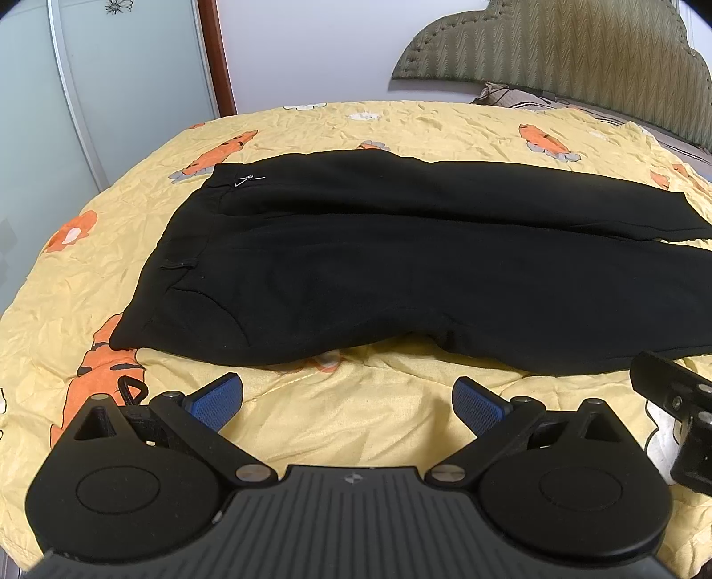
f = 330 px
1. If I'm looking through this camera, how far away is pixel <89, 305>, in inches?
9.7 inches
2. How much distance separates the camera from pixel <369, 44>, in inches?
41.2 inches
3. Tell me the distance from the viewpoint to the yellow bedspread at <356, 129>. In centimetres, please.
52.2 centimetres
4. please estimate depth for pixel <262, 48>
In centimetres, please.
108.1 centimetres
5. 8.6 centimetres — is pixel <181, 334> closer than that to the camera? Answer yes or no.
No
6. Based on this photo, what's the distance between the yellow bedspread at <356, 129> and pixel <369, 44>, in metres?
0.905 metres
